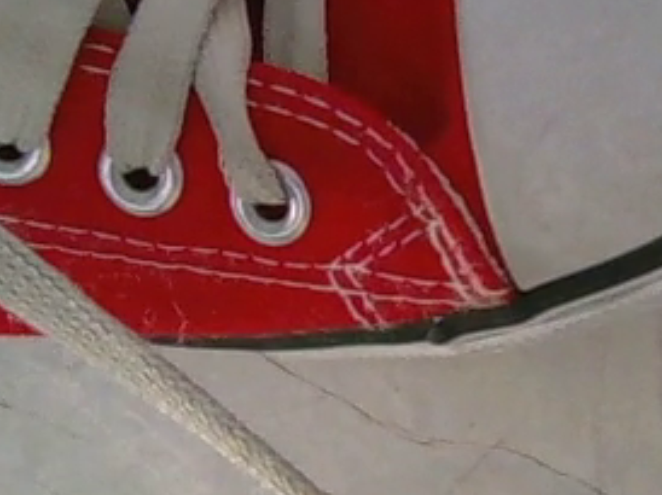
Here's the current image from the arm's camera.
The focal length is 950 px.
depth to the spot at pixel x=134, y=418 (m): 0.160
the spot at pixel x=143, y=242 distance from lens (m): 0.113
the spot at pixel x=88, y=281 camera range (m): 0.117
